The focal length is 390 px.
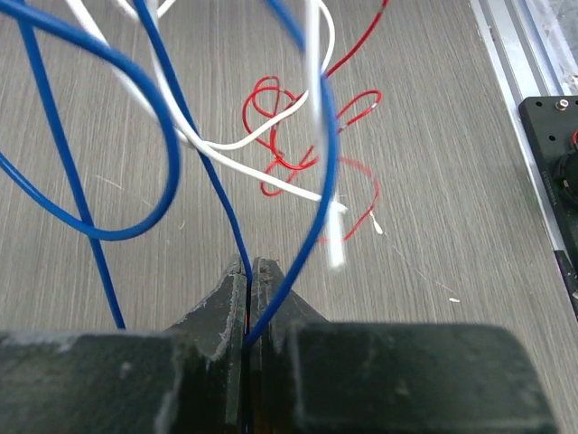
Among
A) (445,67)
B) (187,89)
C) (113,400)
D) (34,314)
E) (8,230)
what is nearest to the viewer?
(113,400)

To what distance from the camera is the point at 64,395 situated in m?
0.029

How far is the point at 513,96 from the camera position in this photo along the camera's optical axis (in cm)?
41.7

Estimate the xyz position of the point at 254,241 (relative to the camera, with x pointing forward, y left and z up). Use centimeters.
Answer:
(33.2, 3.0, -2.1)

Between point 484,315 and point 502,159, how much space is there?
6.07 inches

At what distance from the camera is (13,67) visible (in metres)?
0.385

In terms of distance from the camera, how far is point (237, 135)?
37.3 cm

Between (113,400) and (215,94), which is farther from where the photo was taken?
(215,94)

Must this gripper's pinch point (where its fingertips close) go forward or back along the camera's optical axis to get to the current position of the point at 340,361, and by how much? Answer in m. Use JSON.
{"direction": "back", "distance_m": 0.116}

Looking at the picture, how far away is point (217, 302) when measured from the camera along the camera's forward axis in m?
0.096

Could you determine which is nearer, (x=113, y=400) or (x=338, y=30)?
(x=113, y=400)

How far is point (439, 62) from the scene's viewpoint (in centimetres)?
42.8

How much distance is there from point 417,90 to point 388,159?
92mm

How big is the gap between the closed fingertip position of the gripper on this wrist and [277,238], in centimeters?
18.7

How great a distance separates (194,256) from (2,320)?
0.518 feet

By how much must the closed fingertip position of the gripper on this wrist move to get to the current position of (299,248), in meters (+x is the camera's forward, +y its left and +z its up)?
(0.185, -0.022, -0.008)

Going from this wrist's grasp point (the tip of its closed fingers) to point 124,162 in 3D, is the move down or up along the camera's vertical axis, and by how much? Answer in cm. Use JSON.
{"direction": "up", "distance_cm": 6.9}

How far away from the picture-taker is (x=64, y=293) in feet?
0.991

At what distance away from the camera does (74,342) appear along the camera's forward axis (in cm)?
3.2

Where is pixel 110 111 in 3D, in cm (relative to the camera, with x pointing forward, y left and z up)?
(37.3, 17.6, 10.4)

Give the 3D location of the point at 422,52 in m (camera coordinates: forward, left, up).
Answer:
(0.433, -0.144, 0.178)

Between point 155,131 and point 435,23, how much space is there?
1.098ft

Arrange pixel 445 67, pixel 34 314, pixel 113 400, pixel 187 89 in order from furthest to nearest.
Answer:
1. pixel 445 67
2. pixel 187 89
3. pixel 34 314
4. pixel 113 400

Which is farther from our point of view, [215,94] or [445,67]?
[445,67]

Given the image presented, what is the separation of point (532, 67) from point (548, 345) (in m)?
0.291

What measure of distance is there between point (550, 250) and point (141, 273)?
1.148 feet

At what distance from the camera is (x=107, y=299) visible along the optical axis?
29.8 cm
